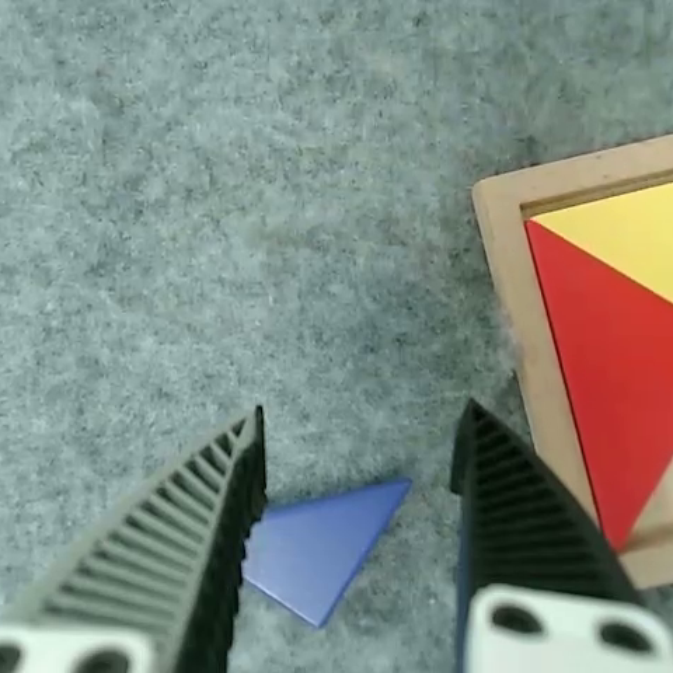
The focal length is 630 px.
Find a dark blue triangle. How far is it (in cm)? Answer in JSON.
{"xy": [320, 546], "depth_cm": 17.9}
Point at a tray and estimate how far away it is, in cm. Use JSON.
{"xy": [498, 240], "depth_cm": 18.8}
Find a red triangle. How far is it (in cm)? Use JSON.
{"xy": [634, 380], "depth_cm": 17.9}
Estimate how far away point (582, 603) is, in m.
0.075
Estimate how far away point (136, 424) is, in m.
0.191
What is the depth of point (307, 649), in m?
0.185
